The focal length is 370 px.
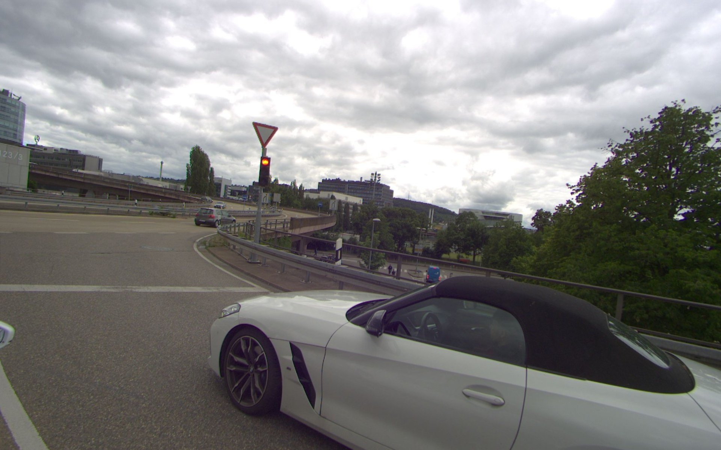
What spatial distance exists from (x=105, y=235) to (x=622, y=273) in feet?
66.6

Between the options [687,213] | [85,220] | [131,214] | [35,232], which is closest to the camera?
[35,232]

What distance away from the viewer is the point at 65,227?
16208 millimetres

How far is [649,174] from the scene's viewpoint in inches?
565

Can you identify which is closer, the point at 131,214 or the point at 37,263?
the point at 37,263

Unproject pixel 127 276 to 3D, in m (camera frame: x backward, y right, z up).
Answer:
(-7.64, -4.85, -0.83)

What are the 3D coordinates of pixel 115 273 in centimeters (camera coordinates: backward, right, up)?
(-788, -525, -78)

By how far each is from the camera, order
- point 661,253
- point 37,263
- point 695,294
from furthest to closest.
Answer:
point 661,253
point 695,294
point 37,263

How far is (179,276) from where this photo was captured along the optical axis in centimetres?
841

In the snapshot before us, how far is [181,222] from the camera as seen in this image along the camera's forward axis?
3026 centimetres

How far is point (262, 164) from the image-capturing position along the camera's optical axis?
37.7ft

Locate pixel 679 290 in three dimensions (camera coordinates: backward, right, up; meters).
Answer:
(-12.03, 10.31, -1.74)

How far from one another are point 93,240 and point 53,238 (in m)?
1.14

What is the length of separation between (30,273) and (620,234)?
17629mm

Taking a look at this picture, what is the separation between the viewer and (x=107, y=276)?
24.3 feet

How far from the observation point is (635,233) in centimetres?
1530

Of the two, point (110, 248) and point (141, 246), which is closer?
point (110, 248)

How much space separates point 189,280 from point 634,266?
15055 millimetres

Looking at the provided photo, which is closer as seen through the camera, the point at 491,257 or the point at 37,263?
the point at 37,263

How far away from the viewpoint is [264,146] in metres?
11.9

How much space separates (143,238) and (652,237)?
20.0 metres

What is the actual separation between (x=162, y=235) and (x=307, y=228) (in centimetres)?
2316

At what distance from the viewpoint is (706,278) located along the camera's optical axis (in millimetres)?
11611
